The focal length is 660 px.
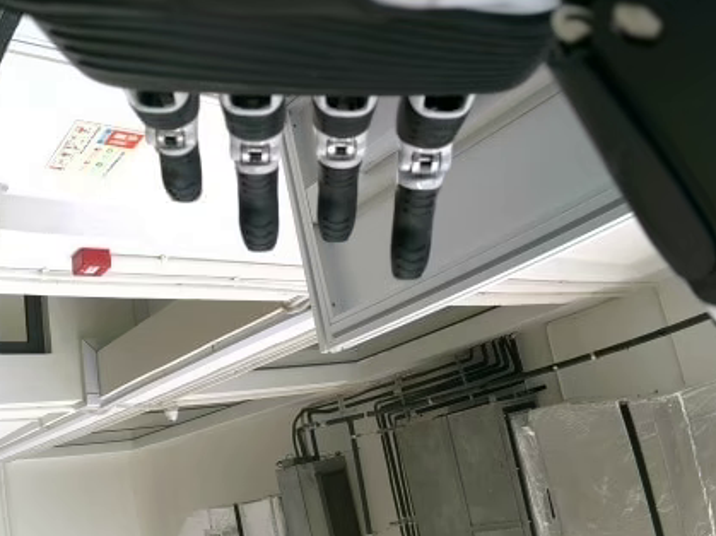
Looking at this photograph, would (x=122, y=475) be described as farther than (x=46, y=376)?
Yes

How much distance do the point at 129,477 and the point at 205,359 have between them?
2.873 meters

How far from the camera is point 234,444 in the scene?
4.353 metres

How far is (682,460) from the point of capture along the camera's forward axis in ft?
9.104

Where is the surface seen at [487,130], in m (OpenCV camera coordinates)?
(0.188, -0.197, 0.932)

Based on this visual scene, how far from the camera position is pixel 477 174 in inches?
36.99

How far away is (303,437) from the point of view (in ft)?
13.292

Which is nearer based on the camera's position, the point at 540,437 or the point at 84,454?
the point at 540,437

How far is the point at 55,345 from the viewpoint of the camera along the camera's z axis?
3.143 meters

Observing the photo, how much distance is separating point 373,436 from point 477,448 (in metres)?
0.706

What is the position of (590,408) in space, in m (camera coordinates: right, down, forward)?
(1.115, 0.682, 3.037)

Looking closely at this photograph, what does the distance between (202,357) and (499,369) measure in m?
1.678

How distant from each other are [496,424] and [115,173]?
2486 mm

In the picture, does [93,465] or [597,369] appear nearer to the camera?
[597,369]

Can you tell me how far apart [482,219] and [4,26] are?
69.8 cm

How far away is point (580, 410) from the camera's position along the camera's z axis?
3.061 metres

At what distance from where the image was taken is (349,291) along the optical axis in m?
1.086

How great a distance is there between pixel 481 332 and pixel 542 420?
1.812 feet

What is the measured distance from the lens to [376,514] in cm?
369.8

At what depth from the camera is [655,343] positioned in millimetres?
3001

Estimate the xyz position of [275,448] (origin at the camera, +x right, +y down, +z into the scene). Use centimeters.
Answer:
(-51.4, 115.8, 412.7)
